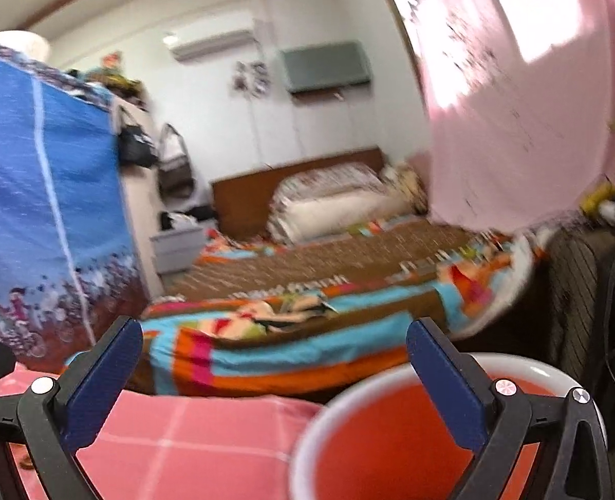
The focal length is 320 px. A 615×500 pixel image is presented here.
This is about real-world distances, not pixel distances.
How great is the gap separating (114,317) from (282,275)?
88.6 cm

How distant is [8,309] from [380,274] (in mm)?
1253

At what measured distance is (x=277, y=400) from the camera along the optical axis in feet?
1.13

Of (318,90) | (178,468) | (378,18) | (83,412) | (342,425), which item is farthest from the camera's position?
(318,90)

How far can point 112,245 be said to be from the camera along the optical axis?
1.46 metres

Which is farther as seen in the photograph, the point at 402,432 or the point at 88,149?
the point at 88,149

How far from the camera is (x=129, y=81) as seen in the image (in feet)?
6.94

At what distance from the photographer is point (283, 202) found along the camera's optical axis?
2032 millimetres

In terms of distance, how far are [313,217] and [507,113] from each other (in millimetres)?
1273

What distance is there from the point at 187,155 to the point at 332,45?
157.4cm

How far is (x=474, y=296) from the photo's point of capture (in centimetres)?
58.3

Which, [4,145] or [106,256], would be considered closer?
[4,145]

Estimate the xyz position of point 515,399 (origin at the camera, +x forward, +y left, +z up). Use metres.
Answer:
(0.065, -0.058, -0.041)

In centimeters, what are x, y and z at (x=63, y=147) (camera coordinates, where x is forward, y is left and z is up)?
(110.4, 114.1, 47.3)

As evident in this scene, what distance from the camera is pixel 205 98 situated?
94.38 inches

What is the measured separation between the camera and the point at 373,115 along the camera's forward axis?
250.4cm

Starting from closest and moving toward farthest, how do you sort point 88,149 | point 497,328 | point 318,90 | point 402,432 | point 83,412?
point 83,412 → point 402,432 → point 497,328 → point 88,149 → point 318,90

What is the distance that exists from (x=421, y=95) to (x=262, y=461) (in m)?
1.93

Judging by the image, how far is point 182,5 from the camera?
2.21 meters

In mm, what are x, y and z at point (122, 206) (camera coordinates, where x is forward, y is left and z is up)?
(1663, 1110, 253)

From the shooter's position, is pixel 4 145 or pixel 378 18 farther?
pixel 378 18

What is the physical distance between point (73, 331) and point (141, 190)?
1327 millimetres

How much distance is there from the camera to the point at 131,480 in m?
0.17
